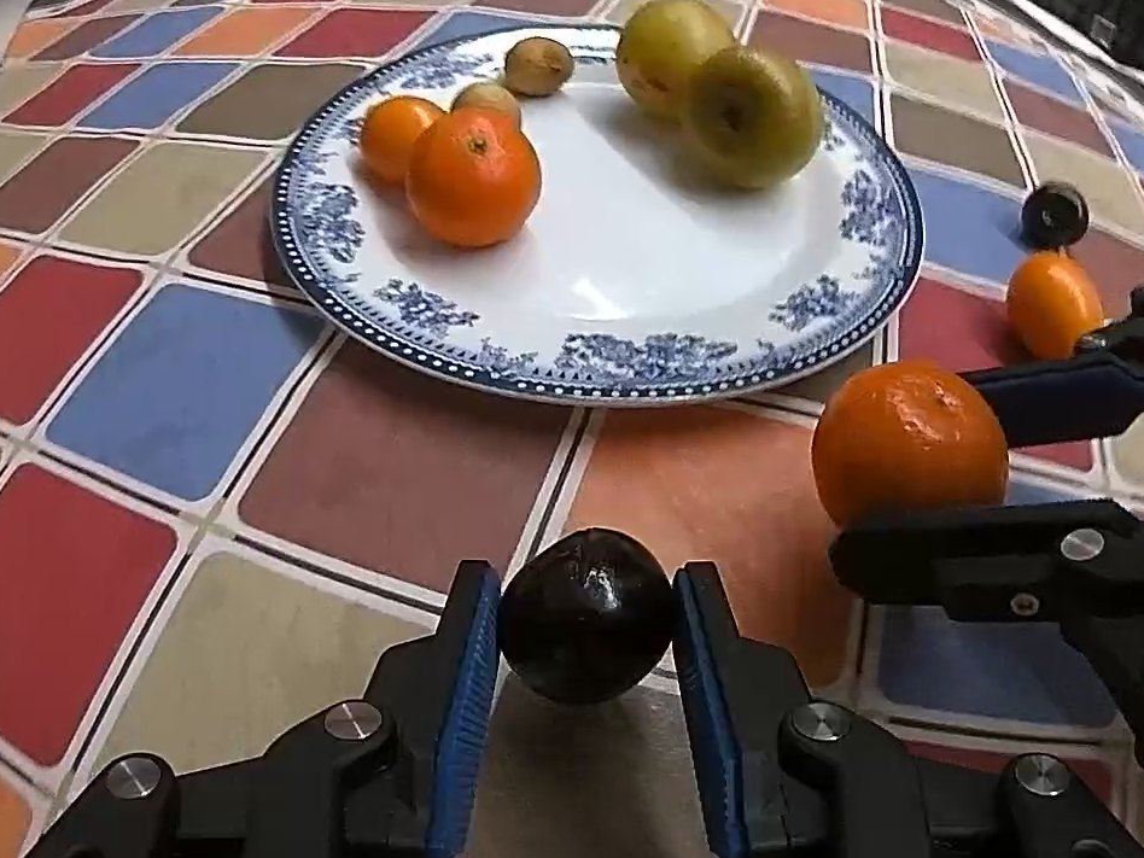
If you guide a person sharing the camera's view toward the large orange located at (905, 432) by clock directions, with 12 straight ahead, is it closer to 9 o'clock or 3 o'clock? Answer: 3 o'clock
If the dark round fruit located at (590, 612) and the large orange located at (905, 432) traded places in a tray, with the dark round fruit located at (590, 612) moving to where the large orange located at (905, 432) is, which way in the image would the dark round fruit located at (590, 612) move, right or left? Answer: Right
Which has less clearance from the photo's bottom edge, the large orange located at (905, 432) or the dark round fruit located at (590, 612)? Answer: The dark round fruit
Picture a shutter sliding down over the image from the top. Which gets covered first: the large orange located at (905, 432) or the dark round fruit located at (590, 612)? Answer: The large orange
